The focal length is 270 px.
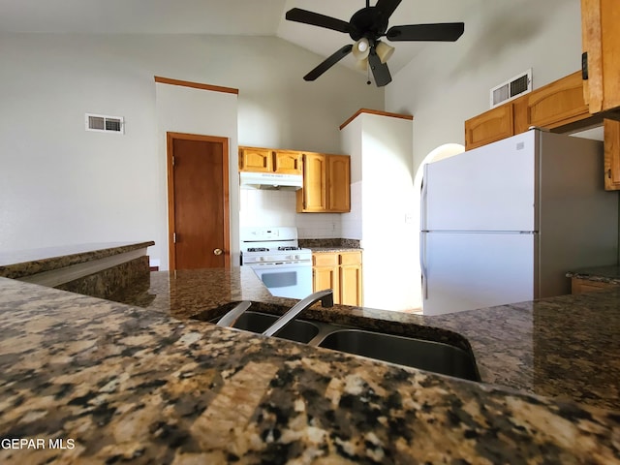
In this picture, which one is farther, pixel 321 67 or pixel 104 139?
pixel 104 139

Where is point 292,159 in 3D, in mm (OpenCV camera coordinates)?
(-228, -932, 3465)

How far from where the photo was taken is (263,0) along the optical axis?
298 cm

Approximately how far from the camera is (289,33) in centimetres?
366

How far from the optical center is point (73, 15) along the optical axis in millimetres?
2736

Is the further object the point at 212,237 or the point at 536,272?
the point at 212,237

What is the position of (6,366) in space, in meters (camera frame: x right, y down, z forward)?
(-0.27, 0.12, 0.24)

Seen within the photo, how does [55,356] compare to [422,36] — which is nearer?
[55,356]

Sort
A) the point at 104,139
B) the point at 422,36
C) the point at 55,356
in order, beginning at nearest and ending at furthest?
the point at 55,356 < the point at 422,36 < the point at 104,139

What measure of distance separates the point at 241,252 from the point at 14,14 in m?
3.12

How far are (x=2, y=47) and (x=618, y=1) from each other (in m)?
4.66

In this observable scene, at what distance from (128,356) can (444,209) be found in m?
2.14

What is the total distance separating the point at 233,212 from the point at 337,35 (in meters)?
2.67

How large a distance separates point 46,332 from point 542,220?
1979mm

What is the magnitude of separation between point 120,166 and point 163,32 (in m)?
1.68

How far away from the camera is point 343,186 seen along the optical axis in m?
3.71

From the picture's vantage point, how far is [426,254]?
86.0 inches

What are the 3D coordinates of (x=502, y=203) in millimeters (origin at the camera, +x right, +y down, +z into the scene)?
(1147, -170, 1621)

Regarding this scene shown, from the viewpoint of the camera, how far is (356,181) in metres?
3.62

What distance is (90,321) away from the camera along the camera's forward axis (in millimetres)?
357

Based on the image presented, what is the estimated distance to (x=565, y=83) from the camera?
1.74 metres

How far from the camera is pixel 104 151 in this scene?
3.07 meters

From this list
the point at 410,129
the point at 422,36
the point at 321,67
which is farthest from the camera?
the point at 410,129
